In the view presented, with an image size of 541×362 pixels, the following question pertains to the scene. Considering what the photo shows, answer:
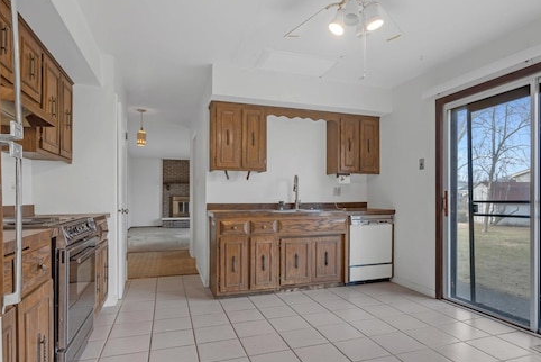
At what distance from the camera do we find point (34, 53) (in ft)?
8.39

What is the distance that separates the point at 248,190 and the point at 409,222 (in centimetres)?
202

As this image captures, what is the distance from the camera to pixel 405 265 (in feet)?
13.5

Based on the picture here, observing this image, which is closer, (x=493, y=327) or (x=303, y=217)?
(x=493, y=327)

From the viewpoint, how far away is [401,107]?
14.1ft

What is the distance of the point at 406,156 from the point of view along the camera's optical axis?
4.15m

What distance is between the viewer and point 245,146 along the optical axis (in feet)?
13.4

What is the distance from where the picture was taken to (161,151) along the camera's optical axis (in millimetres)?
10522

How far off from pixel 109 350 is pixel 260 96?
2.81 meters

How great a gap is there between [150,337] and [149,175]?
9.76m

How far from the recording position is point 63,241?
6.43ft

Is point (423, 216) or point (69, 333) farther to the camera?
point (423, 216)

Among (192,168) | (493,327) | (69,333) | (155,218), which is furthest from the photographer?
(155,218)

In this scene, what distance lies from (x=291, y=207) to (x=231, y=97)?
162 cm

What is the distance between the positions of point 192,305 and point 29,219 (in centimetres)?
168

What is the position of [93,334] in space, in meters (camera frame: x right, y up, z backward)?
(-1.40, -1.22, -2.78)

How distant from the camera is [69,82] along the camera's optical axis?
133 inches

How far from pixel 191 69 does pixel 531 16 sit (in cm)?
320

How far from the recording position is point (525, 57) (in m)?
2.69

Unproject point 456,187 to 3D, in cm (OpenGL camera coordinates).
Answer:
(196, -7, -353)

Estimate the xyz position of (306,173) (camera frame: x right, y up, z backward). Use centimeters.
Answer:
(51, 9, -472)

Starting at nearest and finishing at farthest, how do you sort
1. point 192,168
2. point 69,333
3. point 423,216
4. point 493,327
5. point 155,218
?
point 69,333, point 493,327, point 423,216, point 192,168, point 155,218

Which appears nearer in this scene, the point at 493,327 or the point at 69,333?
the point at 69,333
